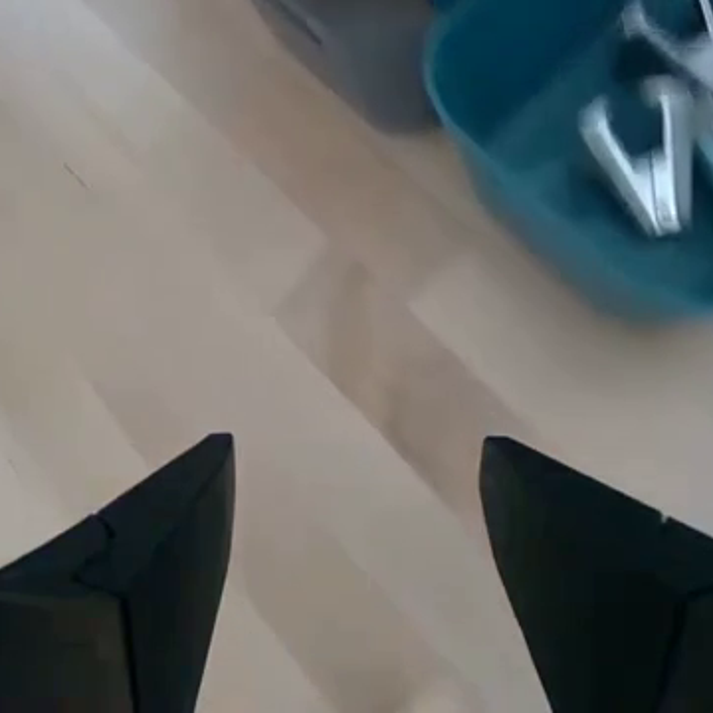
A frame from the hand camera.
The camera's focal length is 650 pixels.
> Moving sideways at a steady speed, the teal bin seen at (519, 52) would exit the picture quickest by heading which way, left or right?
Right.
> If a marble started at the teal bin seen at (519, 52) and rolled straight toward the right edge of the photo, would it cross the photo's centre line?
No.
